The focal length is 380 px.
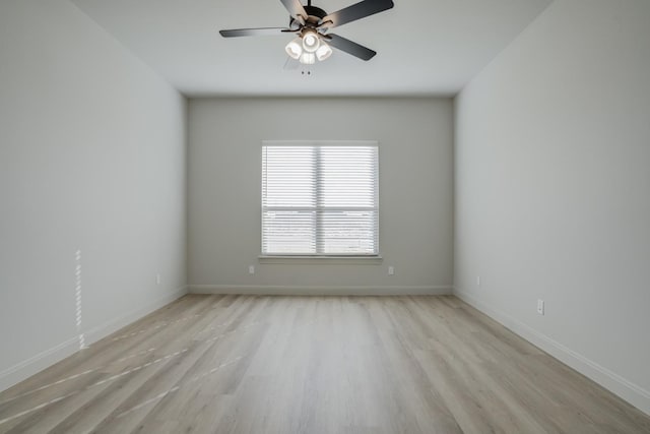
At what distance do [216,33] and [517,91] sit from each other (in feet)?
9.70

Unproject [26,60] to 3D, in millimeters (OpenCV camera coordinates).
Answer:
(-2096, -1100, 2648)

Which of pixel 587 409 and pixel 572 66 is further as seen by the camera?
pixel 572 66

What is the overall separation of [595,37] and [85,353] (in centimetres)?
455

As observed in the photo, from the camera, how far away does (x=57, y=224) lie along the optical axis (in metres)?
2.92

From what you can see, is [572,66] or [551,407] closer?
[551,407]

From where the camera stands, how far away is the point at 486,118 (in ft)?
14.3

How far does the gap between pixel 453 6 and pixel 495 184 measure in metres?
1.91

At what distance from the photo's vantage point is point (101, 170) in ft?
11.4

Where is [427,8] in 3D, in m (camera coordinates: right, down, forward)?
(0.85, -1.74, 3.15)

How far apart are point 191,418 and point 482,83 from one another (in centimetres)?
442

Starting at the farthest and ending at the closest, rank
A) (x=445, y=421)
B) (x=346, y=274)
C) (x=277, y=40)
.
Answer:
(x=346, y=274) → (x=277, y=40) → (x=445, y=421)

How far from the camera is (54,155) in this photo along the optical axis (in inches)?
114

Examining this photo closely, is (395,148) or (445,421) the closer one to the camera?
(445,421)

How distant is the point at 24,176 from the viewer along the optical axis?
2613 millimetres

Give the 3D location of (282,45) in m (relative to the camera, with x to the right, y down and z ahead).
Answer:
(-0.43, -1.75, 3.83)

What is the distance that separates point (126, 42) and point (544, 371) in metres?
4.70

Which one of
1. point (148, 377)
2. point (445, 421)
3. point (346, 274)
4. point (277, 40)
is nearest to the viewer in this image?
point (445, 421)

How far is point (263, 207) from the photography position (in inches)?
216

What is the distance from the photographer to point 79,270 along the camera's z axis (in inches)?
125

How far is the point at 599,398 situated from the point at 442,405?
3.29 feet

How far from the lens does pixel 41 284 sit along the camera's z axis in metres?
2.75

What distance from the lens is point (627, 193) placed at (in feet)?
7.70
